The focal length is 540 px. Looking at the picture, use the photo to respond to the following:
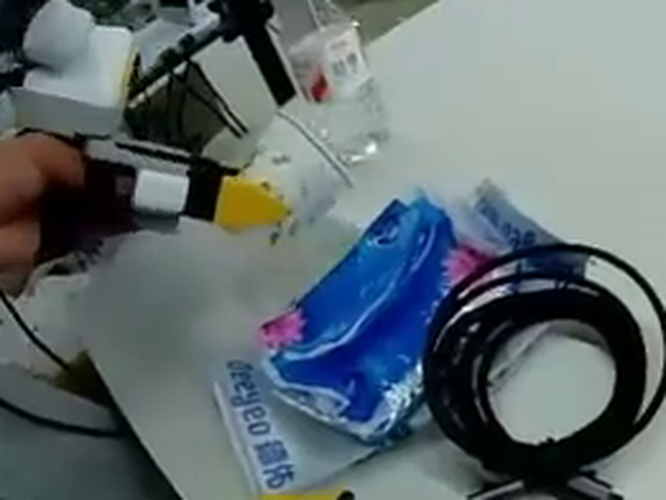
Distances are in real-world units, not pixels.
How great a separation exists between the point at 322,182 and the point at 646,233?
0.654ft

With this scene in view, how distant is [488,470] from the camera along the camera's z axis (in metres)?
0.212

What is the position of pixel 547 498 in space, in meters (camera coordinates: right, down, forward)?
(0.082, 0.104, 0.192)

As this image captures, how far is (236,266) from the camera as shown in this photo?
0.433 metres

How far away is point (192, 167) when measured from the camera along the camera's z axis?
12.17 inches

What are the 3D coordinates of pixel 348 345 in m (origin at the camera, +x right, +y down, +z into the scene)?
(0.007, 0.047, 0.266)

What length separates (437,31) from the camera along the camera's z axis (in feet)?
2.155

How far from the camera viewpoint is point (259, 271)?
1.354ft

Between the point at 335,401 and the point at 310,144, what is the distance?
164 mm

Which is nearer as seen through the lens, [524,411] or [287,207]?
[524,411]

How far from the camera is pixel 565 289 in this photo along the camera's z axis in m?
0.245

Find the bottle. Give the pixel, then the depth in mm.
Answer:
(327,59), 409 mm

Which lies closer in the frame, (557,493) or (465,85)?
(557,493)

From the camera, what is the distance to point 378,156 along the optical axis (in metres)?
0.460

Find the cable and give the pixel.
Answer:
(539, 353)

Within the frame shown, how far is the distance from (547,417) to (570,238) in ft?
0.389

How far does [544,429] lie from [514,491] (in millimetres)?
40

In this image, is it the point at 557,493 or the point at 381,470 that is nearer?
the point at 557,493

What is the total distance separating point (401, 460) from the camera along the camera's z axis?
241 millimetres
